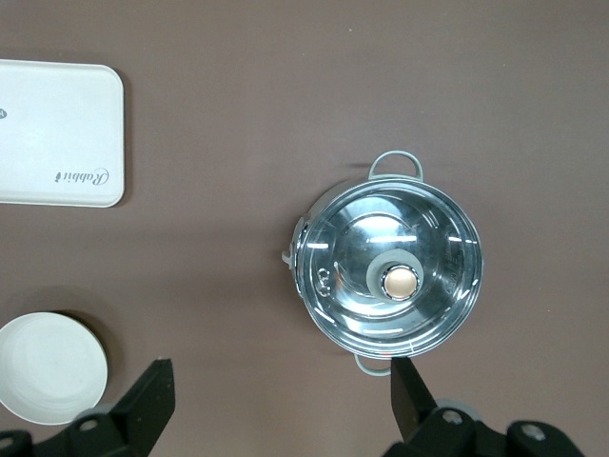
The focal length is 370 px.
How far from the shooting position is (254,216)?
0.606 meters

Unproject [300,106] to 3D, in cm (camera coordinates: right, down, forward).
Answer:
(-1.1, -19.6, 58.4)

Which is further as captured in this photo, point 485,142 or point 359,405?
point 359,405

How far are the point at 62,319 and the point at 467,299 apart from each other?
0.643 m

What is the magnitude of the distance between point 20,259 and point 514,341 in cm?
85.5

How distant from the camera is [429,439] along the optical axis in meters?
0.094

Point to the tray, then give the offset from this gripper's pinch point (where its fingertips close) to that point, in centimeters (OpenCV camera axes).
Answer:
[60,132], offset (-38.2, -21.5, 41.8)

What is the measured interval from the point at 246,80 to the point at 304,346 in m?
0.448

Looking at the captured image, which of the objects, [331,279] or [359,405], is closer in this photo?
[331,279]

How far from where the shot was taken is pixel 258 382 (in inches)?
25.31

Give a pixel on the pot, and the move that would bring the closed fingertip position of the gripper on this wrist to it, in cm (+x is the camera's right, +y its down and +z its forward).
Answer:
(389,276), offset (10.8, -0.5, 26.9)

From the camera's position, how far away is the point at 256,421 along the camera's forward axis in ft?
2.141

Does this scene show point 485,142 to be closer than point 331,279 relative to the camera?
No

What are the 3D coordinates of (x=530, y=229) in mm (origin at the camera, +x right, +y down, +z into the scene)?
(373, 0, 609)

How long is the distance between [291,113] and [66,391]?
2.031ft

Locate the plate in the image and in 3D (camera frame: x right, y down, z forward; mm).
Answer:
(51, 367), at (-445, 239, 636)

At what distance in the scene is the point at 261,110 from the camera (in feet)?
1.918

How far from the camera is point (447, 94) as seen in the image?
1.909 feet

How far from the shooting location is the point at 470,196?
60.2 cm

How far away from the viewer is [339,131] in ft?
1.933
